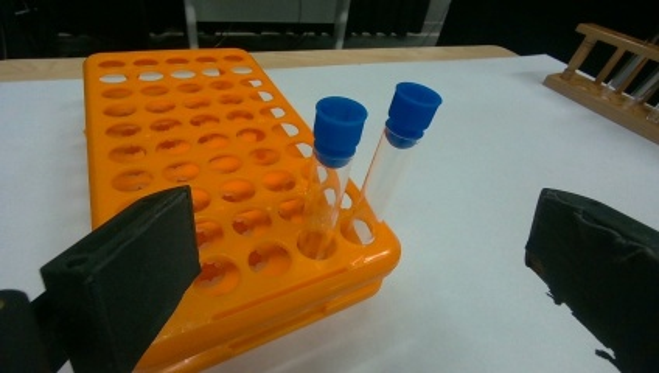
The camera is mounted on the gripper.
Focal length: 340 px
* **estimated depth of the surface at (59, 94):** 29 cm
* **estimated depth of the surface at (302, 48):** 205 cm
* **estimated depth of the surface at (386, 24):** 243 cm
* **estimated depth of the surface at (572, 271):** 7 cm
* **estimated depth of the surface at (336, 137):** 10 cm
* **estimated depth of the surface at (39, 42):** 135 cm
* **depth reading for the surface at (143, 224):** 7 cm
